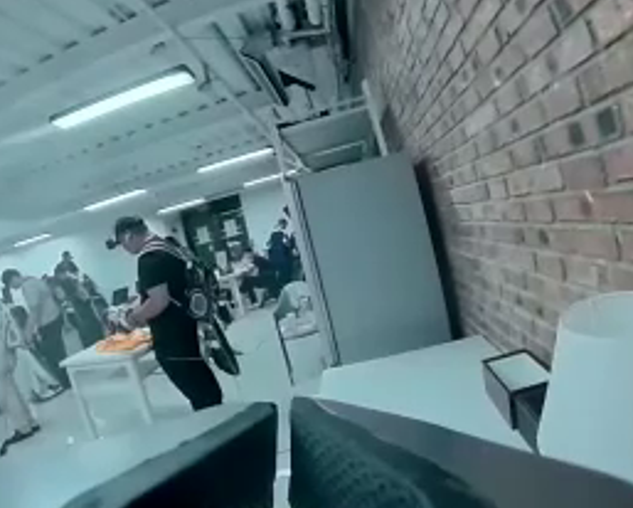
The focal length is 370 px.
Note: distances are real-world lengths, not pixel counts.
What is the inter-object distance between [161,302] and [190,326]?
24.6cm

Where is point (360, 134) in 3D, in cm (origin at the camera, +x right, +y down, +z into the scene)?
(32.5, -85.3, 258.2)

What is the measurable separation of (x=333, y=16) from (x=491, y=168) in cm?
198.6

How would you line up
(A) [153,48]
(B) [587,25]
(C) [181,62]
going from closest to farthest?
(B) [587,25] < (A) [153,48] < (C) [181,62]

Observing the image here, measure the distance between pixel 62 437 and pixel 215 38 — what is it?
3.540m

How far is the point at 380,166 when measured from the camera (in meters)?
1.515

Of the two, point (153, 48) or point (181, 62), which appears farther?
point (181, 62)

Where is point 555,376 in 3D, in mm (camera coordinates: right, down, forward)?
(299, 156, 423)

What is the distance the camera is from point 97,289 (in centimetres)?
376.5

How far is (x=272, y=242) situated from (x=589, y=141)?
3.362 metres

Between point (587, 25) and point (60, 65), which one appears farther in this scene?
point (60, 65)

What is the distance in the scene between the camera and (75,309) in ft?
12.089

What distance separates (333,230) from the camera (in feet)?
5.103

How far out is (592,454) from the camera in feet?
1.120

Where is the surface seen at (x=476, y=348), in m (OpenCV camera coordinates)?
(0.555, 0.333, 1.245)

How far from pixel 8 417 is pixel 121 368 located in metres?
1.624

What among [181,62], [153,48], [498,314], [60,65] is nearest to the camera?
[498,314]

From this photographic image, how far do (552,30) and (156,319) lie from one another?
7.621ft

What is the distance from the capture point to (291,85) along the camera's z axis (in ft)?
8.775

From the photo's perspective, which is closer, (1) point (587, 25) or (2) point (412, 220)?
(1) point (587, 25)

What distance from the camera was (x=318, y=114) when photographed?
2.067m

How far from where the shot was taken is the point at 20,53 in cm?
189.0

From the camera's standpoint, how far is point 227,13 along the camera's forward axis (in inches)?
80.19
